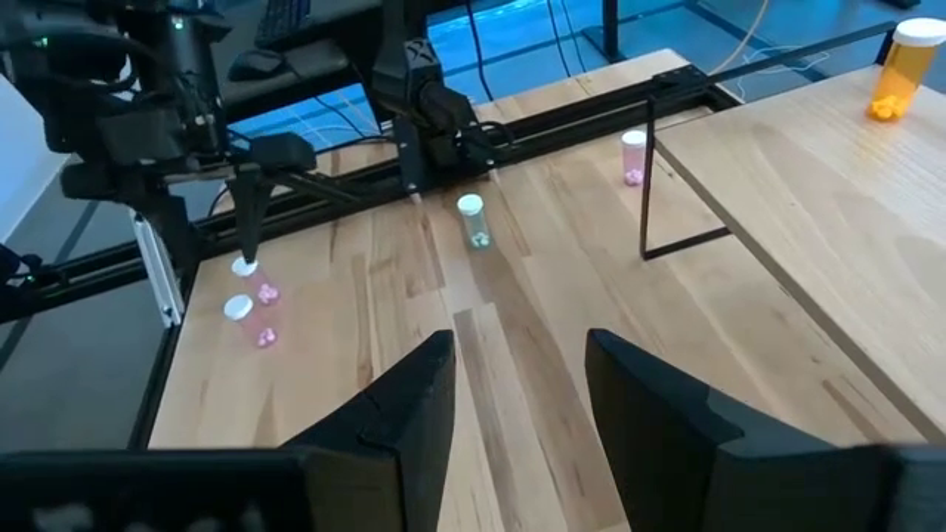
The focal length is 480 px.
The white-capped pink medicine bottle at (x=241, y=312) is located 43.5 centimeters from the end effector's fingertips.
The alignment correction needed for the orange bottle at (x=921, y=31) in the gripper frame is 26.7 centimeters right and 9.1 centimeters up.
The camera sees the orange bottle at (x=921, y=31) at a depth of 30.2 centimeters.
